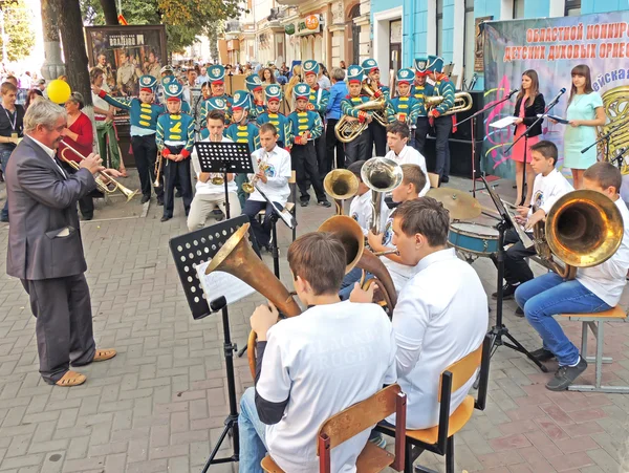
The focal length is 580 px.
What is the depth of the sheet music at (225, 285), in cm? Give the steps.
Edge pixels: (196, 266), (245, 297)
Real size: about 32.2 cm
Size in the image = sqrt((245 - 196)^2 + (297 - 266)^2) = 58 px
Distance from the camera = focal length * real size / size in the image = 580 * 32.2 / 58 = 322.0 cm
